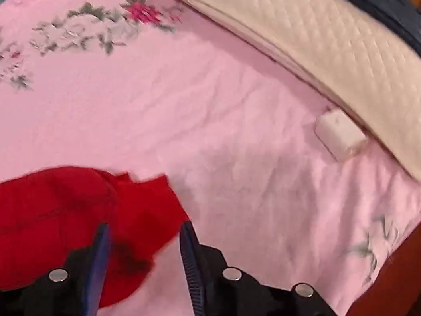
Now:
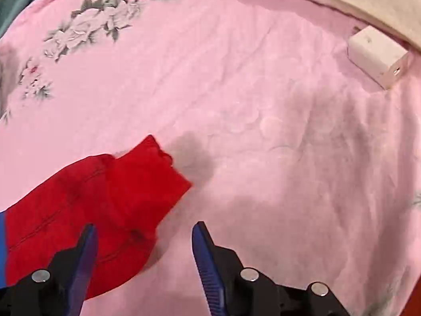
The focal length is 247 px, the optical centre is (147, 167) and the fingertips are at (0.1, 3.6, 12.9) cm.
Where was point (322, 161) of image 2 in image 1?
[280, 209]
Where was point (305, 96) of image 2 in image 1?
[273, 154]
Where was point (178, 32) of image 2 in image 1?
[170, 66]
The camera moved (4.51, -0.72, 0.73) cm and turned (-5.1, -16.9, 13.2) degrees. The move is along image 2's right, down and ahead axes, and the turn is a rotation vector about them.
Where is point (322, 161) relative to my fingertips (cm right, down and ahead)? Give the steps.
Match in image 1: (280, 209)
Lens distortion: too large to triangulate
Depth ≈ 14.0 cm
Right of the camera ≈ 12.2 cm
Down from the camera ≈ -0.4 cm
Offset = (right, down, depth) - fingertips = (12.2, -0.4, 14.0) - (0.1, 3.6, 12.9) = (12.1, -4.0, 1.1) cm
Between the fingers? no
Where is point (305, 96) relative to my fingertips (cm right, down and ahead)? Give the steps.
Match in image 1: (273, 154)
Lens distortion: too large to triangulate
Depth ≈ 16.7 cm
Right of the camera ≈ 13.1 cm
Down from the camera ≈ -5.9 cm
Offset = (right, down, depth) - fingertips = (13.1, -5.9, 16.7) - (0.1, 3.6, 12.9) = (13.0, -9.5, 3.8) cm
Between the fingers? no
